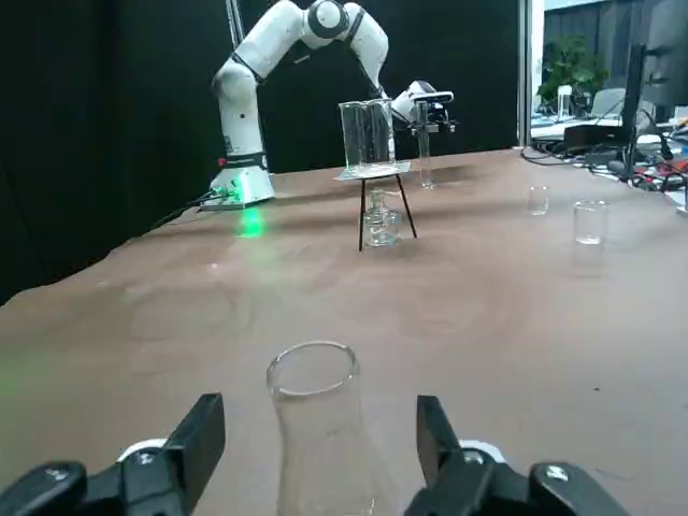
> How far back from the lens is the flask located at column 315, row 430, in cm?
18.4 centimeters
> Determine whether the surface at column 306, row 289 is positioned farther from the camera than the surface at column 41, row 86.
no
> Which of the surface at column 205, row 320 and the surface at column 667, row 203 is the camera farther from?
the surface at column 667, row 203
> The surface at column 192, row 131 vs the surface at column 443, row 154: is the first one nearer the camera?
yes
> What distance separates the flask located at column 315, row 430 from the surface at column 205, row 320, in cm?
39.8 centimeters
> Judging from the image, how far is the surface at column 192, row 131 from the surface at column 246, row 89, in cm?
30.2 centimeters
